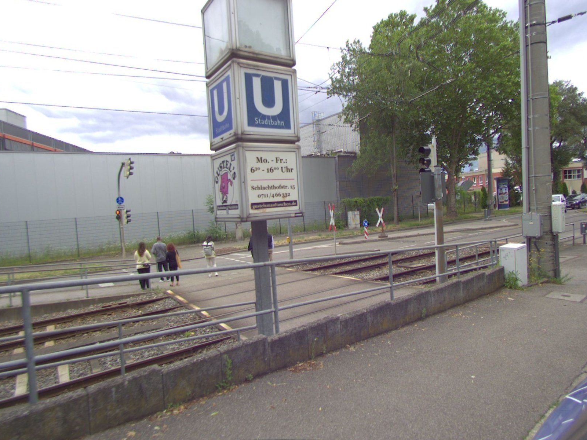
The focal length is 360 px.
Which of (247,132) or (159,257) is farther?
(159,257)

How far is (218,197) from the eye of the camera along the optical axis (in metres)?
4.18

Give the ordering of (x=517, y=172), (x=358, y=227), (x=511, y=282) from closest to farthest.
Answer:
1. (x=511, y=282)
2. (x=358, y=227)
3. (x=517, y=172)

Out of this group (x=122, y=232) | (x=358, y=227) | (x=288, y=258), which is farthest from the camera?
(x=358, y=227)

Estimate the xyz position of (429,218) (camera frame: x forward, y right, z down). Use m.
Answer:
(36.67, 13.57, -0.16)

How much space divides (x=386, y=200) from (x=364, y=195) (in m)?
2.96

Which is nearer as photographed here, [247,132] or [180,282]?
[247,132]

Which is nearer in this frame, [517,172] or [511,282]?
[511,282]

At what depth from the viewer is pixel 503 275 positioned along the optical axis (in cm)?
719

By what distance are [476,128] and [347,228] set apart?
1856 cm

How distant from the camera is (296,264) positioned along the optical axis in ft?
49.5

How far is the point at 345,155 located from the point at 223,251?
20.3 metres

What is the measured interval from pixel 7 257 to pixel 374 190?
33231 mm

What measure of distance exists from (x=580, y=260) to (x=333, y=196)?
90.5 ft

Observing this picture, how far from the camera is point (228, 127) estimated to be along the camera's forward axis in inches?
150

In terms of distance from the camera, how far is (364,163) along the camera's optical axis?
111 feet

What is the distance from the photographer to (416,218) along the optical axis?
39.9m

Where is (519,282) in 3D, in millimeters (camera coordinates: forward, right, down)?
(7219, 4395, 1171)

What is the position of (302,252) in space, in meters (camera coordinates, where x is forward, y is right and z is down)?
(19.76, 0.50, 1.68)

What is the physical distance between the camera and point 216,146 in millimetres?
4064

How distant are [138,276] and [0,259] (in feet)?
56.7

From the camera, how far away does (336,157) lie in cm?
3837

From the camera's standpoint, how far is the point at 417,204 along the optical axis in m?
45.4
